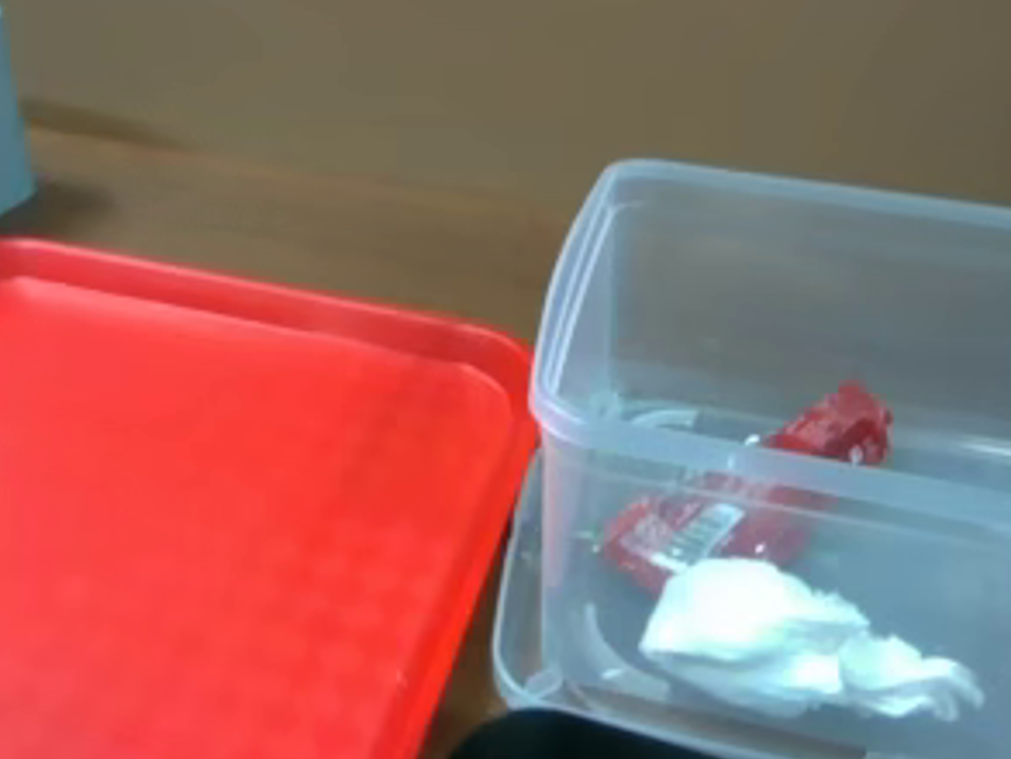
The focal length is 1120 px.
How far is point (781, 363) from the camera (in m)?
0.442
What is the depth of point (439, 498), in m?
0.395
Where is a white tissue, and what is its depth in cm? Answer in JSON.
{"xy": [757, 636], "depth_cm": 29.5}
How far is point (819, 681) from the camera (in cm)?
29.5
